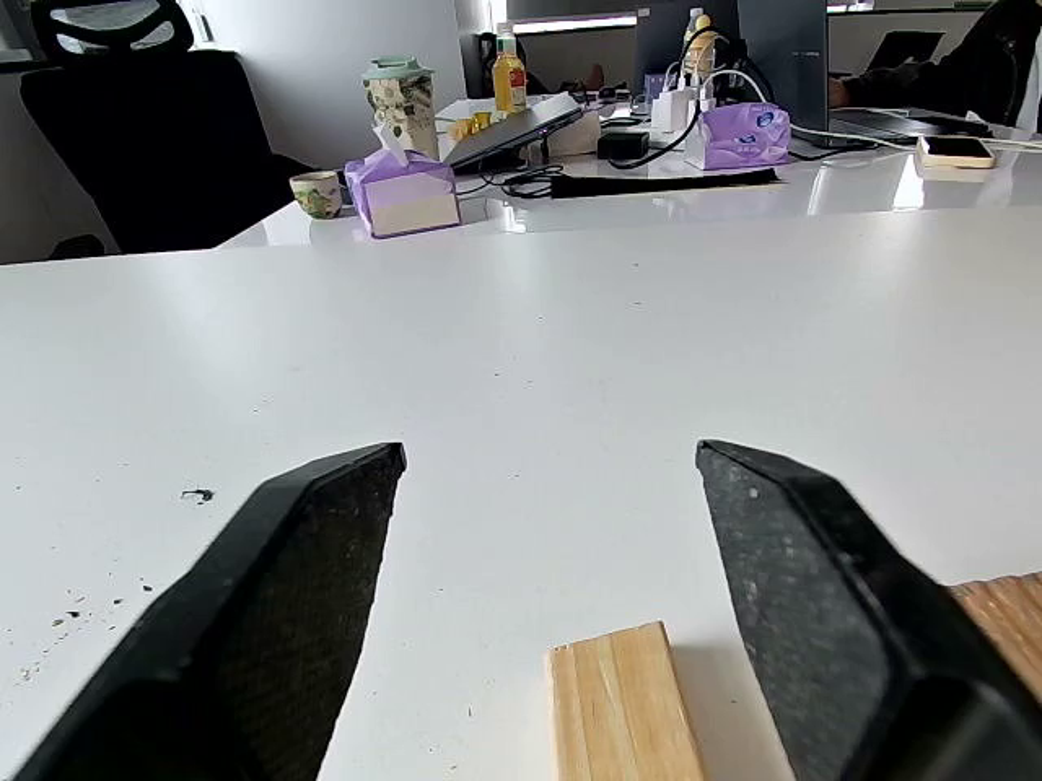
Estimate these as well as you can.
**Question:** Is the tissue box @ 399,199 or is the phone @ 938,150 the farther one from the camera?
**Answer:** Farther: the phone

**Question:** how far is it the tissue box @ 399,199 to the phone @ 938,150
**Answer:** Roughly 740 millimeters.

